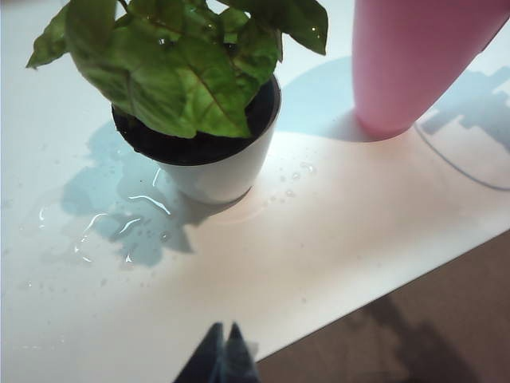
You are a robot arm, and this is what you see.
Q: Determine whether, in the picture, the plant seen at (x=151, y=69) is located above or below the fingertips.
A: The plant seen at (x=151, y=69) appears above the fingertips in the picture.
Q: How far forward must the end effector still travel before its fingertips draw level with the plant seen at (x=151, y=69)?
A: Around 101 mm forward.
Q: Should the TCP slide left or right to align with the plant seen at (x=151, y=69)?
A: Easy: left.
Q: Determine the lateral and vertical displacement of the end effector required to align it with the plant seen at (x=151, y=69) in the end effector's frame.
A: You'd move 40 mm left and 49 mm up.
